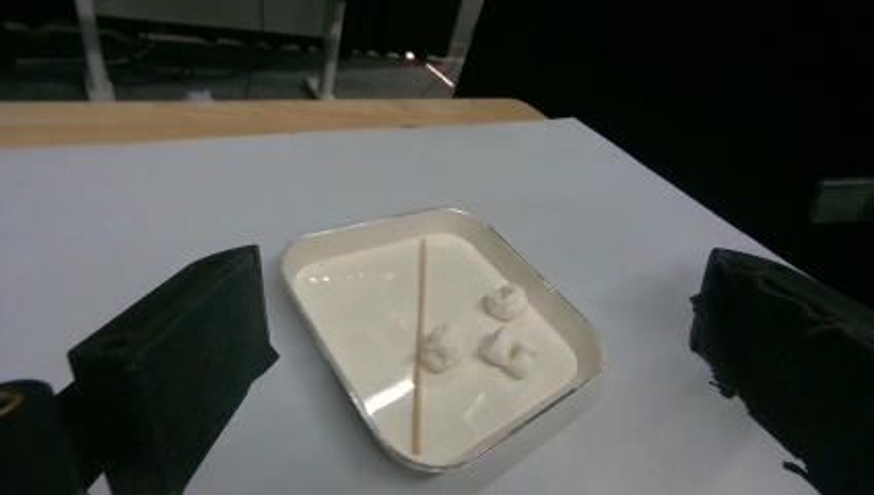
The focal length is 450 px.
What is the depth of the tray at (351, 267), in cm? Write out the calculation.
Actual size ≈ 14.9 cm
Opposite edges: (382, 218), (514, 430)
Size in pixels = sqrt((514 - 382)^2 + (430 - 218)^2) = 250 px
Distance = focal length * actual size / size in pixels = 450 * 14.9 / 250 = 26.8 cm
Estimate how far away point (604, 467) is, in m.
0.222
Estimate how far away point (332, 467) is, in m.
0.185
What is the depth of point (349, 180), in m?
0.347
